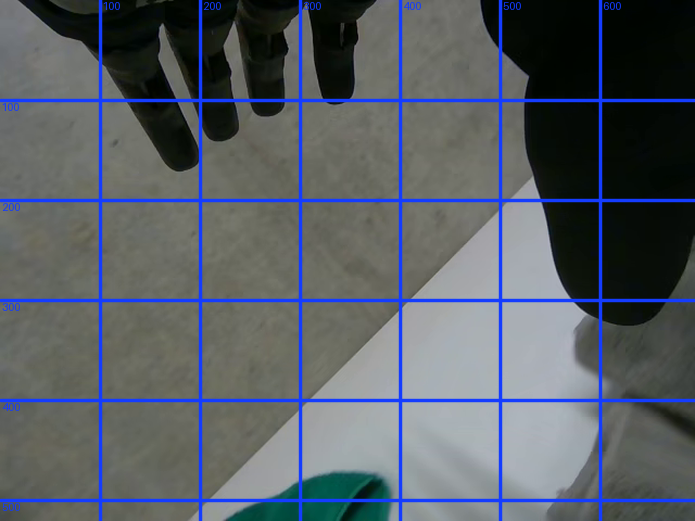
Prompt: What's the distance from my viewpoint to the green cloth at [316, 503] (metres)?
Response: About 0.390 meters.

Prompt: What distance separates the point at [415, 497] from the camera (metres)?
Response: About 0.344 meters.

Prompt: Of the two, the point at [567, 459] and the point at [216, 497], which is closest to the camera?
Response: The point at [567, 459].

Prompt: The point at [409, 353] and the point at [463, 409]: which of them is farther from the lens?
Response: The point at [409, 353].

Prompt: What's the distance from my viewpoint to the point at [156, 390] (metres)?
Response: About 0.624 meters.

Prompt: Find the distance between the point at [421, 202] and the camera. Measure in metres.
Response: About 0.773 meters.

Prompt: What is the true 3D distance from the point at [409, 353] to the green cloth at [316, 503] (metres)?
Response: About 0.232 meters.

